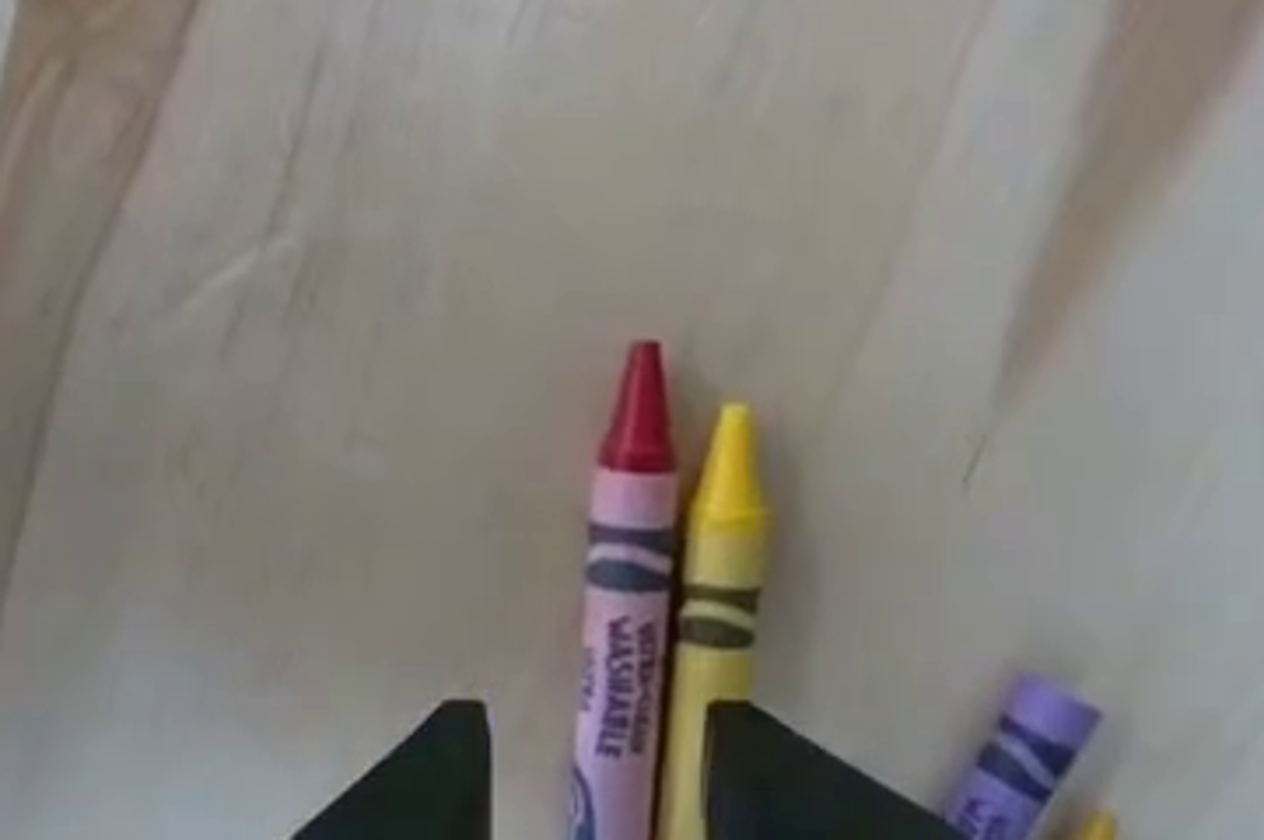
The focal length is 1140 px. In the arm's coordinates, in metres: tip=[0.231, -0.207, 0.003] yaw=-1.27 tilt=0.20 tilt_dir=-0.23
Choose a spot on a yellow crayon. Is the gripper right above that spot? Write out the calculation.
Yellow crayon: pixel (705, 663)
Where the gripper would land: (598, 740)
Gap right in the picture: about 0.011 m
Gap up in the picture: about 0.008 m
Picture right, in the arm's axes = (cos(yaw), sin(yaw)) = (cos(-1.27), sin(-1.27)) = (0.296, -0.955)
Picture up, in the arm's axes = (-sin(yaw), cos(yaw)) = (0.955, 0.296)
Move = gap right * picture right + gap up * picture up = 0.011 * (0.296, -0.955) + 0.008 * (0.955, 0.296) = (0.011, -0.008) m
Goal = tip + move = (0.231, -0.207) + (0.011, -0.008) = (0.242, -0.215) m
Length of the move = sqrt(0.011^2 + (-0.008)^2) = 0.014 m
Lined up (within 0.02 m)? 0.014 < 0.02, so yes
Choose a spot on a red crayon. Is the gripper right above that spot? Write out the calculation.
Red crayon: pixel (621, 628)
Where the gripper would land: (598, 740)
Gap right in the picture: about 0.002 m
Gap up in the picture: about 0.012 m
Picture right, in the arm's axes = (cos(yaw), sin(yaw)) = (cos(-1.27), sin(-1.27)) = (0.296, -0.955)
Picture up, in the arm's axes = (-sin(yaw), cos(yaw)) = (0.955, 0.296)
Move = gap right * picture right + gap up * picture up = 0.002 * (0.296, -0.955) + 0.012 * (0.955, 0.296) = (0.012, 0.002) m
Goal = tip + move = (0.231, -0.207) + (0.012, 0.002) = (0.243, -0.205) m
Length of the move = sqrt(0.012^2 + 0.002^2) = 0.012 m
Lined up (within 0.02 m)? 0.012 < 0.02, so yes
